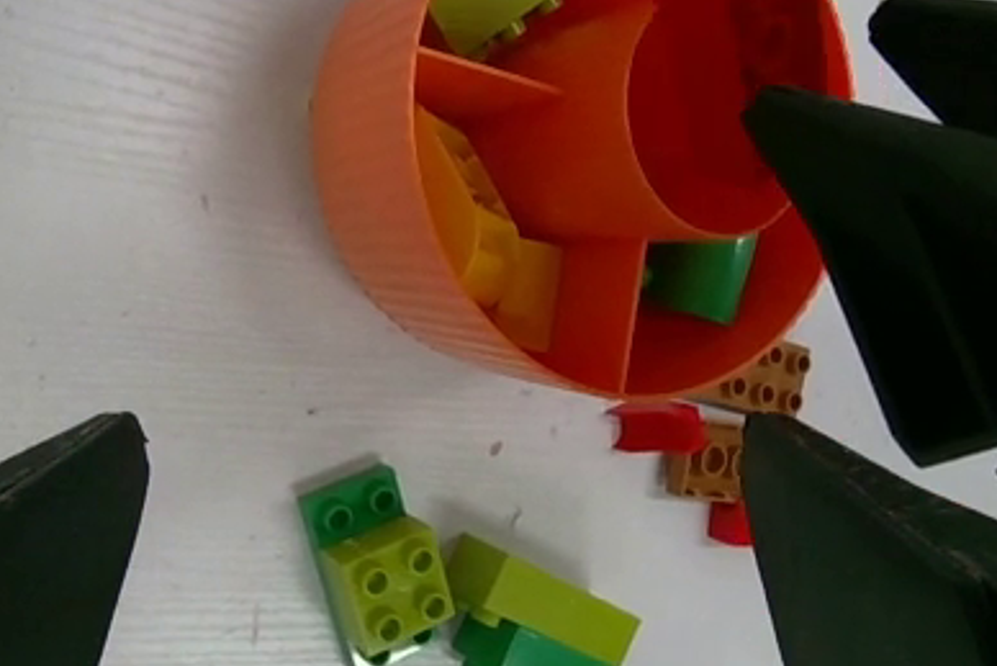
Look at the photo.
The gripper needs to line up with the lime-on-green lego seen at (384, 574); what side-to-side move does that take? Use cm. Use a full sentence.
With respect to the gripper tips, the lateral displacement of the lime-on-green lego seen at (384, 574) is 2.2 centimetres to the left.
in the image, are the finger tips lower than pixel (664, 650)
Nope.
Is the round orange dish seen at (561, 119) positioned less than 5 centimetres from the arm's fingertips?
nope
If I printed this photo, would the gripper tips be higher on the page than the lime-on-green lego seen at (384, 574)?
Yep.
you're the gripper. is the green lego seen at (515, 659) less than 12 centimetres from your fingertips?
nope
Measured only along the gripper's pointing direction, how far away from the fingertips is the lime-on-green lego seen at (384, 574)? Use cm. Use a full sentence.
The approach depth from the fingertips to the lime-on-green lego seen at (384, 574) is about 5.3 centimetres.
